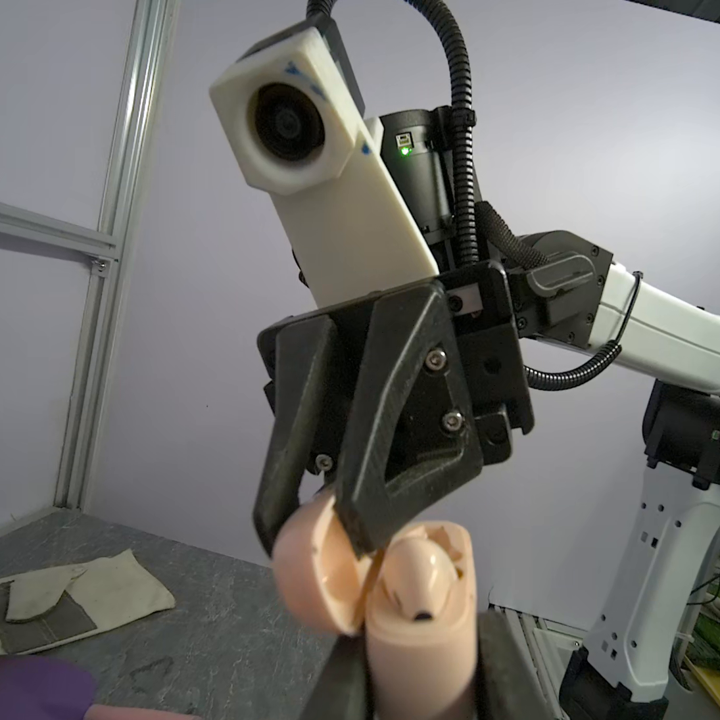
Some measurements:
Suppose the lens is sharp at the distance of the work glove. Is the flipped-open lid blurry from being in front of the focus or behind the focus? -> In front of the focus
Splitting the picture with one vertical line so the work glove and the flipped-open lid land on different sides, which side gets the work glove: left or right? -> Left
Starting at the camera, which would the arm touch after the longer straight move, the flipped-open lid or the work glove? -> The work glove
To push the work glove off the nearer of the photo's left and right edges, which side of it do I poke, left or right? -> Right
